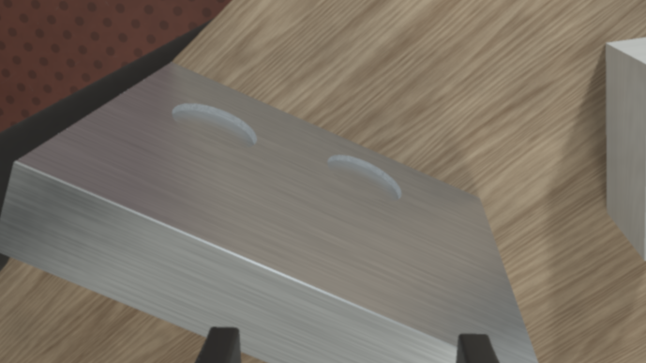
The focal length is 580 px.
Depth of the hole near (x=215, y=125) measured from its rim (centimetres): 0.4 cm
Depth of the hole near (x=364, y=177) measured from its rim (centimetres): 0.4 cm
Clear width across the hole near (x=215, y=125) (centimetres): 4.7 cm
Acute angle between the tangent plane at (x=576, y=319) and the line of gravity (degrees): 90 degrees
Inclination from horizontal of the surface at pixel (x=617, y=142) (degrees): 90 degrees
